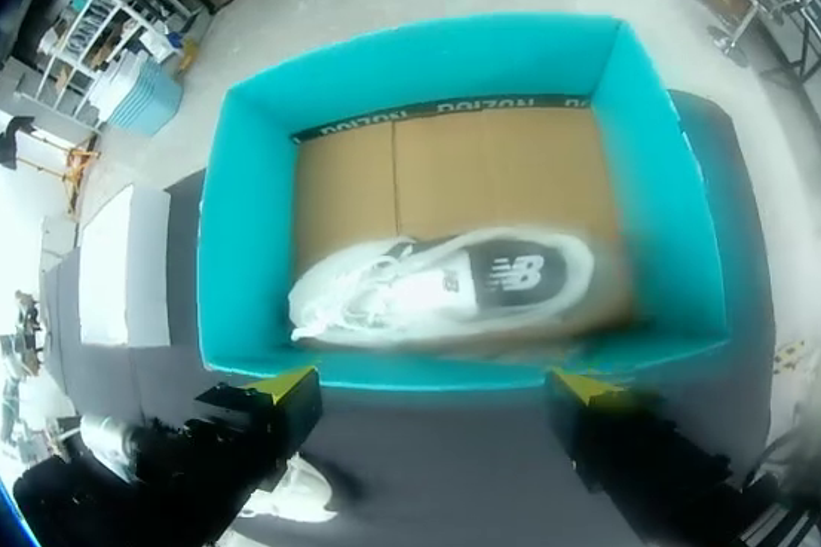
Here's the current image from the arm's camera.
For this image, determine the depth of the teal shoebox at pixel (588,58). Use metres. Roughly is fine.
0.24
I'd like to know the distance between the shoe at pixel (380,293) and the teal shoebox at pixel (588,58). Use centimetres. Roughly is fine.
30
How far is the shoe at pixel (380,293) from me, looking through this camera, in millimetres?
248
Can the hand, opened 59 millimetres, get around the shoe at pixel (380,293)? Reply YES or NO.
NO.
